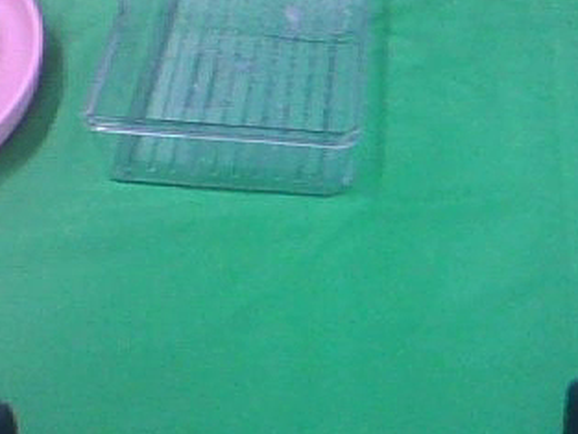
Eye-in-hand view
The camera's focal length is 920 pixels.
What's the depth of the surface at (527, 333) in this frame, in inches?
Estimated at 16.1 inches.
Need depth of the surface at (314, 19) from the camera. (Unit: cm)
Around 54.8 centimetres.
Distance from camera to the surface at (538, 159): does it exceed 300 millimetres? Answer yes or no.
yes
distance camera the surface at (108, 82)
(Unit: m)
The surface at (108, 82) sits about 0.466 metres away.
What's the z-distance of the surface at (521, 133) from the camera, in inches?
I'd estimate 19.2 inches.
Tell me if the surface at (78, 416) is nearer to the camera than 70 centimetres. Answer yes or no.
yes
